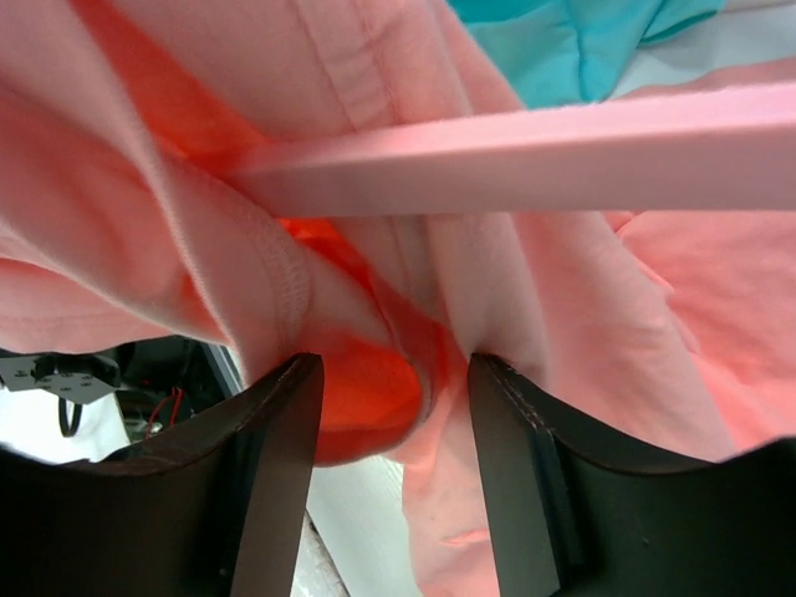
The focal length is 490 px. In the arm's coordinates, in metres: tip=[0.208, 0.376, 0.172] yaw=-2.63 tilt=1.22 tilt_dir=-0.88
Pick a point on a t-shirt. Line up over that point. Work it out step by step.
T-shirt: pixel (373, 411)
Where the gripper would land: (393, 364)
Gap right in the image ≈ -0.012 m
Gap up in the image ≈ -0.013 m
Image right, in the arm's axes = (cos(yaw), sin(yaw)) = (cos(-2.63), sin(-2.63)) = (-0.872, -0.490)
Image up, in the arm's axes = (-sin(yaw), cos(yaw)) = (0.490, -0.872)
Move = gap right * image right + gap up * image up = -0.012 * (-0.872, -0.490) + (-0.013) * (0.490, -0.872) = (0.004, 0.017) m
New position = tip + move = (0.208, 0.376) + (0.004, 0.017) = (0.212, 0.393) m
Length of the move = sqrt(0.004^2 + 0.017^2) = 0.017 m
Lined up before moving (within 0.02 m)? 0.017 < 0.02, so yes
